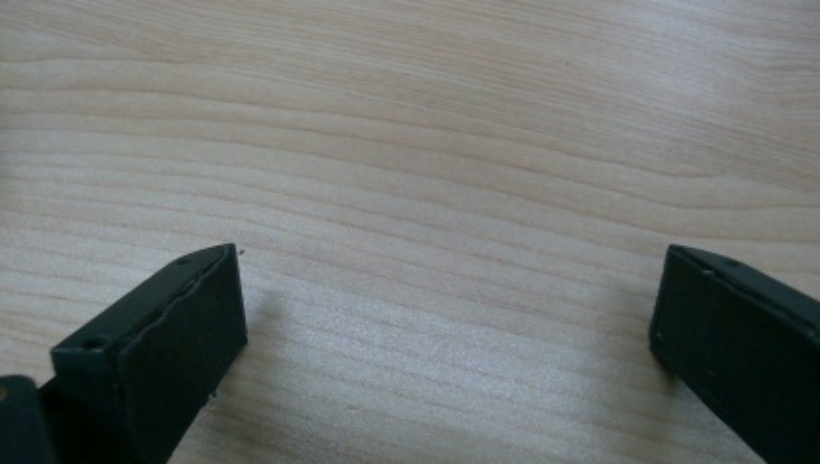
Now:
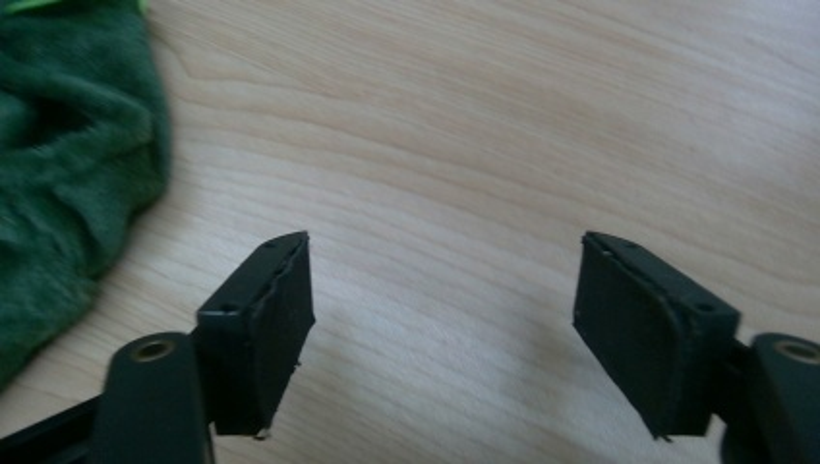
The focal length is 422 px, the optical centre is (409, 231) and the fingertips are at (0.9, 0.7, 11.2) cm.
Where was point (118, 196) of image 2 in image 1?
out of view
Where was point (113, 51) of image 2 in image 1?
out of view
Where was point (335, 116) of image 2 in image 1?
[179, 82]
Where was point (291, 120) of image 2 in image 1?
[126, 92]
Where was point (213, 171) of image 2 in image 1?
[30, 157]
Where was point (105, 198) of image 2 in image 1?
out of view
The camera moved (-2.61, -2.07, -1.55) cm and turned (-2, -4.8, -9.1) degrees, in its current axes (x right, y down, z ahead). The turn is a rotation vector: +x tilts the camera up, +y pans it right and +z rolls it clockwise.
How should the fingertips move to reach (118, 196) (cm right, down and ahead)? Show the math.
Match in image 1: out of view, so can't triangulate
Depth ≈ 12.4 cm
Right of the camera = (x - centre x) × depth / focal length = (118 - 409) × 12.4 / 422 = -8.6 cm
Down from the camera = (y - centre y) × depth / focal length = (196 - 231) × 12.4 / 422 = -1.0 cm
From the fingertips = (right, down, depth) - fingertips = (-8.6, -1.0, 12.4) - (0.9, 0.7, 11.2) = (-9.5, -1.7, 1.2) cm
If I closed now, would that point be between the fingertips? no
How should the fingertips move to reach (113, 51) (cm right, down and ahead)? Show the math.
Match in image 1: out of view, so can't triangulate
Depth ≈ 14.8 cm
Right of the camera = (x - centre x) × depth / focal length = (113 - 409) × 14.8 / 422 = -10.4 cm
Down from the camera = (y - centre y) × depth / focal length = (51 - 231) × 14.8 / 422 = -6.3 cm
From the fingertips = (right, down, depth) - fingertips = (-10.4, -6.3, 14.8) - (0.9, 0.7, 11.2) = (-11.3, -7.0, 3.6) cm
If I closed now, would that point be between the fingertips? no
